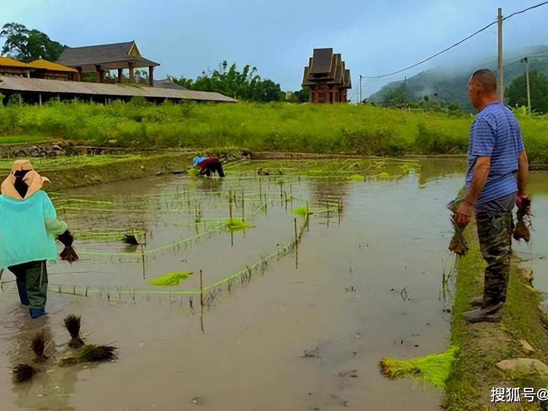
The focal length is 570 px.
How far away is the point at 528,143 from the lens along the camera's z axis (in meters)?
16.4

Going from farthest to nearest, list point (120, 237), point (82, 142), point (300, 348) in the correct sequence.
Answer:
point (82, 142)
point (120, 237)
point (300, 348)

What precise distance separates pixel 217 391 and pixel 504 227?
6.58 feet

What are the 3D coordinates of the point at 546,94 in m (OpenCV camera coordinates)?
(23.35, -9.51, 48.82)

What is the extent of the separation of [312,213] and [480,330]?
515 centimetres

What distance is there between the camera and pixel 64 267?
5799 mm

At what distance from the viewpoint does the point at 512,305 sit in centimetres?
390

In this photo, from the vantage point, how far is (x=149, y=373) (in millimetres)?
3356

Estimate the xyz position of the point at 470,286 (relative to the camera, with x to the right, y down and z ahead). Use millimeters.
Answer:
(1514, 624, 4385)

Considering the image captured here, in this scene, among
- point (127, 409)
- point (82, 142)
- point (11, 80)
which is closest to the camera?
point (127, 409)

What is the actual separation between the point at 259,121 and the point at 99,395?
20109mm

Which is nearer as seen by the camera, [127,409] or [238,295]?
[127,409]

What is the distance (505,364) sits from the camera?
9.60ft

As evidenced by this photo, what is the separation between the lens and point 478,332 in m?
3.46

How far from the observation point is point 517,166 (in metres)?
3.58

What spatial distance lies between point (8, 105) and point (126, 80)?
65.1 ft

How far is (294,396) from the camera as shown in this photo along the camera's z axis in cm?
304

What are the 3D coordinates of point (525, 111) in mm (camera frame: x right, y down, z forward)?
(11475, -4271, 25943)

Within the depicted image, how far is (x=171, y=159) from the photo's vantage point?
15.5 metres

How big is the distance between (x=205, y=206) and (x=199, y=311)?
506 centimetres

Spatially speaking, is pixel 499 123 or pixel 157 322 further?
pixel 157 322

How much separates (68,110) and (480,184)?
68.9 feet

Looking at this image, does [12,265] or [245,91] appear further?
[245,91]
